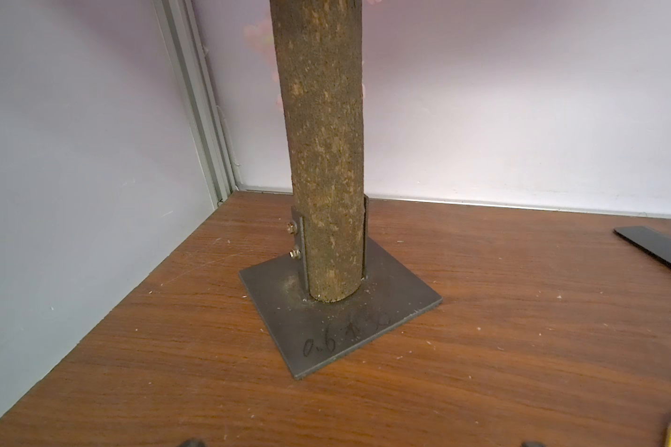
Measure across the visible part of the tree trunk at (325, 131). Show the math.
Real size ≈ 4.8 cm
Endpoints: (286, 132), (362, 131)
Size in pixels = √((362 - 286)² + (132 - 131)²) = 76 px
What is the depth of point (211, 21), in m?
0.388
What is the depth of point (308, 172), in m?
0.207
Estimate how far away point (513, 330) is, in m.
0.250
